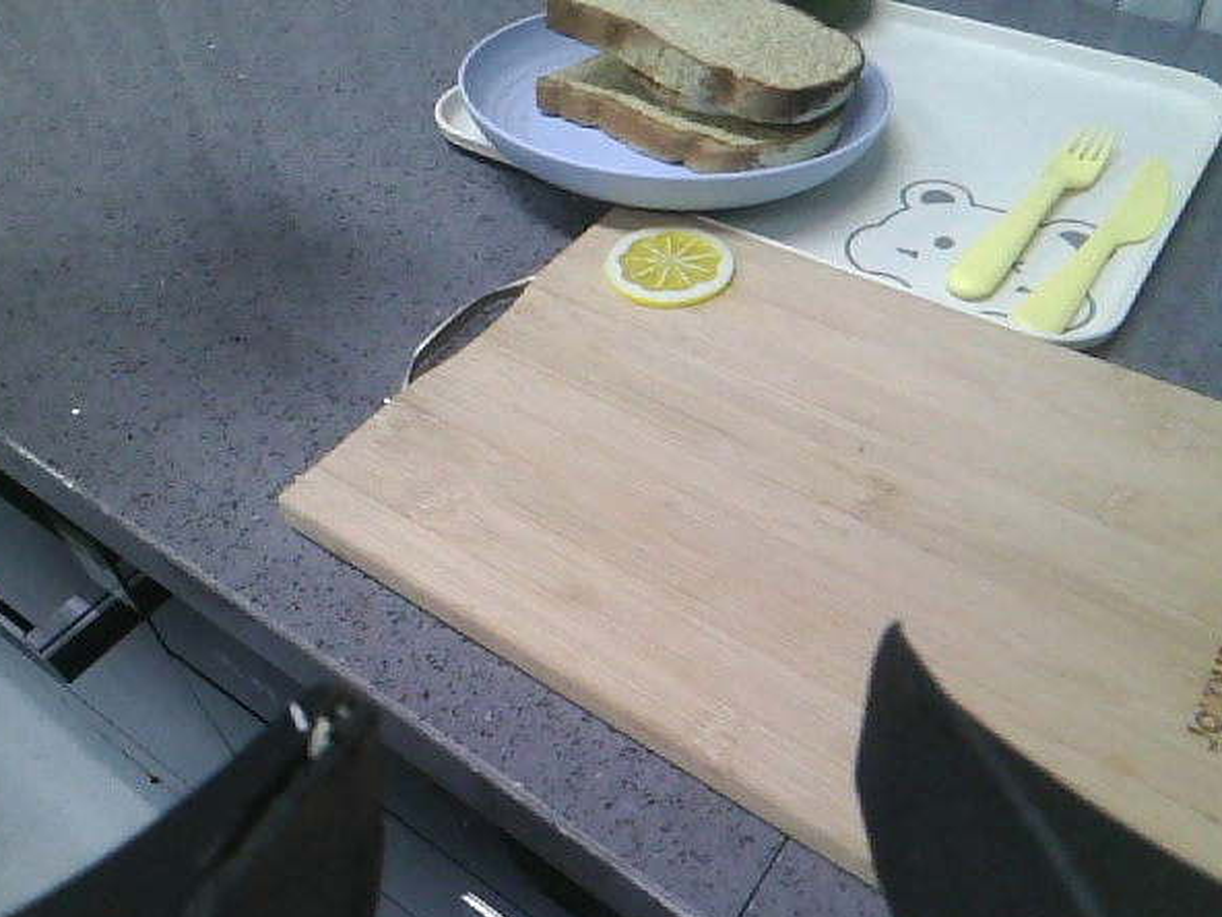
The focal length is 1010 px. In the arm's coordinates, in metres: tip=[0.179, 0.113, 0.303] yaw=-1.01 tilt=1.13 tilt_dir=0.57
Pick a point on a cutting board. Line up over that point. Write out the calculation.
Cutting board: at (684, 511)
Spot straight below the gripper: below the image
Offset right in the image ≈ 0.023 m
Offset up in the image ≈ 0.190 m
Image right, in the arm's axes = (cos(yaw), sin(yaw)) = (cos(-1.01), sin(-1.01)) = (0.532, -0.847)
Image up, in the arm's axes = (-sin(yaw), cos(yaw)) = (0.847, 0.532)
Move = offset right × image right + offset up × image up = 0.023 × (0.532, -0.847) + 0.190 × (0.847, 0.532) = (0.173, 0.082) m
Goal = tip + move = (0.179, 0.113) + (0.173, 0.082) = (0.352, 0.195) m
Length of the move = √(0.173² + 0.082²) = 0.191 m
Lined up to begin with (within 0.02 m)? 0.191 ≥ 0.02, so no
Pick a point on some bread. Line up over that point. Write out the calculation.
Bread: at (752, 60)
Spot straight below the gripper: below the image
Offset right in the image ≈ 0.070 m
Offset up in the image ≈ 0.428 m
Image right, in the arm's axes = (cos(yaw), sin(yaw)) = (cos(-1.01), sin(-1.01)) = (0.532, -0.847)
Image up, in the arm's axes = (-sin(yaw), cos(yaw)) = (0.847, 0.532)
Move = offset right × image right + offset up × image up = 0.070 × (0.532, -0.847) + 0.428 × (0.847, 0.532) = (0.400, 0.168) m
Goal = tip + move = (0.179, 0.113) + (0.400, 0.168) = (0.579, 0.281) m
Length of the move = √(0.400² + 0.168²) = 0.434 m
Lined up to begin with (within 0.02 m)? 0.434 ≥ 0.02, so no
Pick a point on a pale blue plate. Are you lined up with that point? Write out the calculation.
Pale blue plate: at (568, 164)
Spot straight below the gripper: below the image
Offset right in the image ≈ -0.019 m
Offset up in the image ≈ 0.377 m
Image right, in the arm's axes = (cos(yaw), sin(yaw)) = (cos(-1.01), sin(-1.01)) = (0.532, -0.847)
Image up, in the arm's axes = (-sin(yaw), cos(yaw)) = (0.847, 0.532)
Move = offset right × image right + offset up × image up = -0.019 × (0.532, -0.847) + 0.377 × (0.847, 0.532) = (0.309, 0.217) m
Goal = tip + move = (0.179, 0.113) + (0.309, 0.217) = (0.488, 0.330) m
Length of the move = √(0.309² + 0.217²) = 0.378 m
Lined up (within 0.02 m)? 0.378 ≥ 0.02, so no
